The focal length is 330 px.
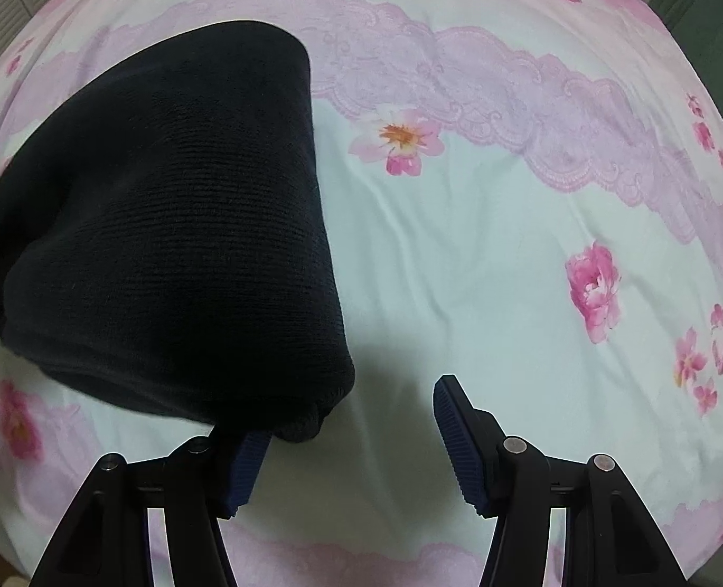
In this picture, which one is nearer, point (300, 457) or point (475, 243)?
point (300, 457)

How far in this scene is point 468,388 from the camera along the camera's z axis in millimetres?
165

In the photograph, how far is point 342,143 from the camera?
0.600 ft

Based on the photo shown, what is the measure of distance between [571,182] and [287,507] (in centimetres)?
28.4

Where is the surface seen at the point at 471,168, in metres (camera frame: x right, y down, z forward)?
(0.071, -0.080, 0.190)

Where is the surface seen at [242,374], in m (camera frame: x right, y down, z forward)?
(-0.031, 0.021, 0.079)

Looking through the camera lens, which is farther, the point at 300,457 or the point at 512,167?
the point at 512,167

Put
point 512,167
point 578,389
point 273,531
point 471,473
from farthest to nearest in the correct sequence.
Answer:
1. point 512,167
2. point 578,389
3. point 273,531
4. point 471,473

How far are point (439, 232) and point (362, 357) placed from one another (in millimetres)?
82

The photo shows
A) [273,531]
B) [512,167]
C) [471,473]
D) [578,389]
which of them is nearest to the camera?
[471,473]

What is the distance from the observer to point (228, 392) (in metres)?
0.080

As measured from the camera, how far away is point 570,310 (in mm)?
180

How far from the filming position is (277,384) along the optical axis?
0.278 ft

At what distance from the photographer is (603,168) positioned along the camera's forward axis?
0.639 ft

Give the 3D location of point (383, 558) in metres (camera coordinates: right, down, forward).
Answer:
(0.013, 0.155, 0.143)

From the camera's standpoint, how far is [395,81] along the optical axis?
7.71 inches

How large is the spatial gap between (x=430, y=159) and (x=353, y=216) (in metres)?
0.064

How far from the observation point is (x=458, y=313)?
0.173 meters

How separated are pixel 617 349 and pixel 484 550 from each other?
0.530ft

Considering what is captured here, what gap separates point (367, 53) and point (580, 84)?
0.614ft

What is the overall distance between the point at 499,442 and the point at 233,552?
0.176m

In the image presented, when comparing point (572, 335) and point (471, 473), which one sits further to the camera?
point (572, 335)

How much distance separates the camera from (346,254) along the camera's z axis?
170mm
